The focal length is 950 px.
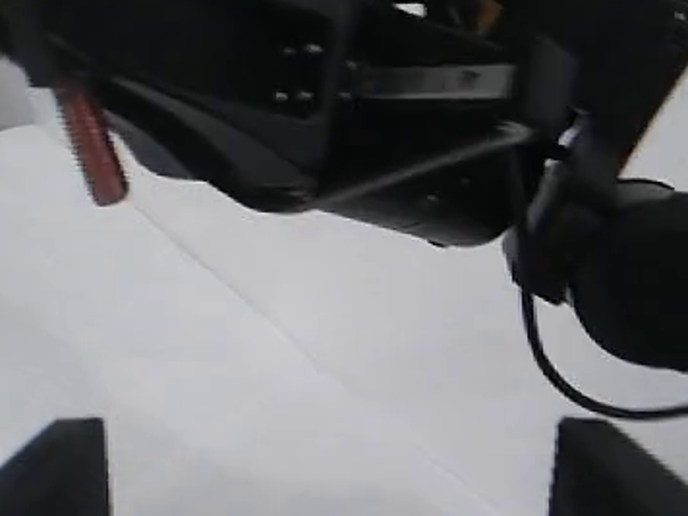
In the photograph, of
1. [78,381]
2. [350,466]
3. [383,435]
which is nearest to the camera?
[78,381]

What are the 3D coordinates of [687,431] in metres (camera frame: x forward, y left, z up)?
(0.689, -0.242, -0.123)

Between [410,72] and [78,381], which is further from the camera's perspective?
[78,381]

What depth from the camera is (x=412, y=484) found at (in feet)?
2.18

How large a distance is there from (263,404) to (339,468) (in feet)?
0.21

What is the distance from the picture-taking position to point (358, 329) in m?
0.75

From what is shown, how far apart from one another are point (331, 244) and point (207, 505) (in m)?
0.30

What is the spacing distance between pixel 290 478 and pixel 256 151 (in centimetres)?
38.0

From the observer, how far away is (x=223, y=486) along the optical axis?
1.684 ft

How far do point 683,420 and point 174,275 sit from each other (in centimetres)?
38.6

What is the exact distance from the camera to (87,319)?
0.58 m

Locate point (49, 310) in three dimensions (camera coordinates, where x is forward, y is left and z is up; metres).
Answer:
(0.563, 0.175, -0.031)

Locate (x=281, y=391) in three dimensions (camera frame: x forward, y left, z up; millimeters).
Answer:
(662, 44, -92)

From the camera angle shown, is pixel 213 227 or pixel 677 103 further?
pixel 213 227

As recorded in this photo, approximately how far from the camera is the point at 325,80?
0.708 feet

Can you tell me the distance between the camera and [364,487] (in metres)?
0.61

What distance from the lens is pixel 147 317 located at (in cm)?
63.5

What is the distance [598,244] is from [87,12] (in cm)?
17.2

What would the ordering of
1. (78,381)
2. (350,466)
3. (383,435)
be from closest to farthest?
(78,381), (350,466), (383,435)

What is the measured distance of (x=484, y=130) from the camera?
230mm

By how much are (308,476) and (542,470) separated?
0.22 metres

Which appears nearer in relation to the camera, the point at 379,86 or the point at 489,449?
the point at 379,86

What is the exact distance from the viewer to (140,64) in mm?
206
